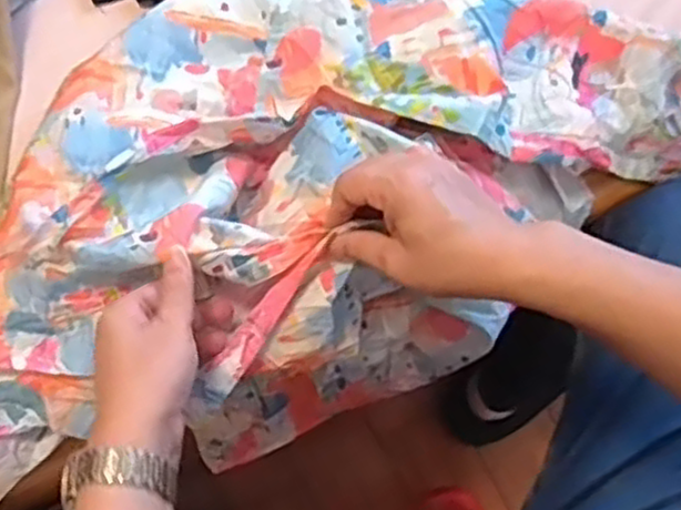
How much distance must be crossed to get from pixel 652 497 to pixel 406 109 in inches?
13.06

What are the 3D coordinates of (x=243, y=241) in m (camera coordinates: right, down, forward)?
(-0.069, -0.010, 0.570)

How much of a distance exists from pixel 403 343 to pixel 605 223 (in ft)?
0.73

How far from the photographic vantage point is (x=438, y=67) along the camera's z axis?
633 millimetres

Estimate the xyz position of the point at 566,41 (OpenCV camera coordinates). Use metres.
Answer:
(0.179, -0.171, 0.671)

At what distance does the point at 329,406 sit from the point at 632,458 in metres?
0.25

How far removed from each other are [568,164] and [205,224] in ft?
0.98

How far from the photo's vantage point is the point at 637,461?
60.7 cm

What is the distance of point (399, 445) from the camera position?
1.12 metres

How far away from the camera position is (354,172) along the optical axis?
52.9 centimetres

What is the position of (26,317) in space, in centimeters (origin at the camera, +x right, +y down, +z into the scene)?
(-23.7, 4.7, 59.6)

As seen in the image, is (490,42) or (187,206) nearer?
(187,206)

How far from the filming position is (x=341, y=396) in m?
0.71

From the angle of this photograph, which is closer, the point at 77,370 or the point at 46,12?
the point at 77,370

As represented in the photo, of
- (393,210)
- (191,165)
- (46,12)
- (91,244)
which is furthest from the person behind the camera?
(46,12)

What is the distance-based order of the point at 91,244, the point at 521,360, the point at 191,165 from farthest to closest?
the point at 521,360, the point at 191,165, the point at 91,244

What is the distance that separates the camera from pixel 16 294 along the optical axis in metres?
0.59

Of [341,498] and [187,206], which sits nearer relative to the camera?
[187,206]

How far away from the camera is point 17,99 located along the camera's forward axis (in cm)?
68.2

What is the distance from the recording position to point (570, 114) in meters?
0.67

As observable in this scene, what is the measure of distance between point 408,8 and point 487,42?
0.07m

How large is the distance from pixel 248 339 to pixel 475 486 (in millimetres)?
657

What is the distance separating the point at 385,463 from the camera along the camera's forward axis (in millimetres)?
1159
